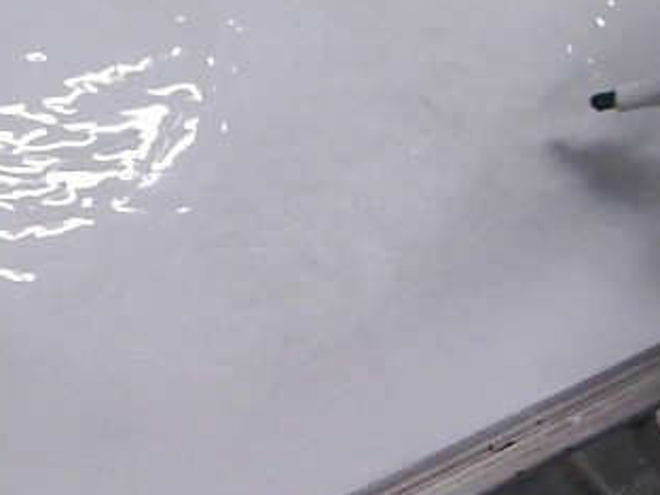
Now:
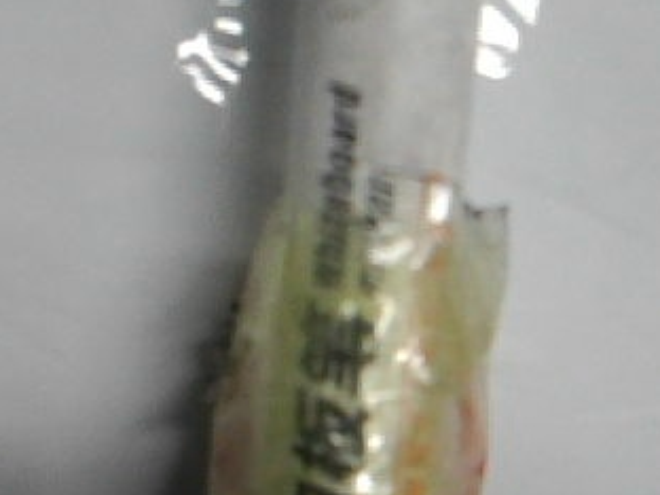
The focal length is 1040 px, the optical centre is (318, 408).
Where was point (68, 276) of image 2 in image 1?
out of view
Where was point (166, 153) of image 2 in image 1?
out of view
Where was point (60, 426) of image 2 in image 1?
out of view
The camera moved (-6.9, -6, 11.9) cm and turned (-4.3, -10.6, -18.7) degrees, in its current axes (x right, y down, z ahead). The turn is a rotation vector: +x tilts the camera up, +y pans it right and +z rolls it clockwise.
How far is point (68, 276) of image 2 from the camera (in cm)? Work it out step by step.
In image 1: out of view, so can't triangulate
Estimated depth: about 10.8 cm
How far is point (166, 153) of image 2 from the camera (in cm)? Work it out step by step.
In image 1: out of view, so can't triangulate
Estimated depth: about 10.5 cm
